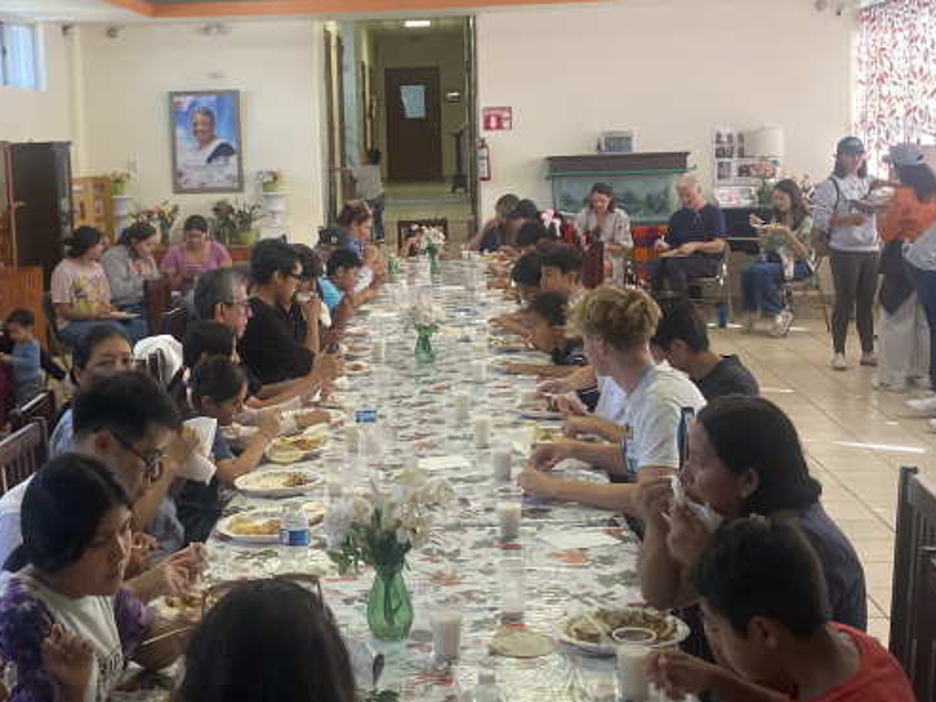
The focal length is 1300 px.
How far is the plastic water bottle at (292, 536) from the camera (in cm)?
284.0
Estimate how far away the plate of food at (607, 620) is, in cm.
239.1
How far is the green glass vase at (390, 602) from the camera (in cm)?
240.4
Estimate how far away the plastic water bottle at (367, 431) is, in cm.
388.7
